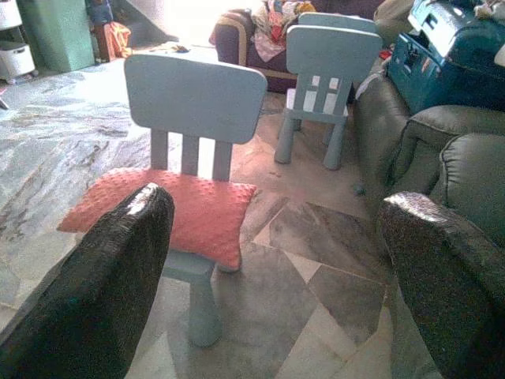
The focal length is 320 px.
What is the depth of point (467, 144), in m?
0.693
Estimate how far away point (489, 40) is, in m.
0.851
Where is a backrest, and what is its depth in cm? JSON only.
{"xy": [195, 99], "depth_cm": 80.7}
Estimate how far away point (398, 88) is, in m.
1.295
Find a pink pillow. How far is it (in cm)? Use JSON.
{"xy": [211, 207], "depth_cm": 76.6}
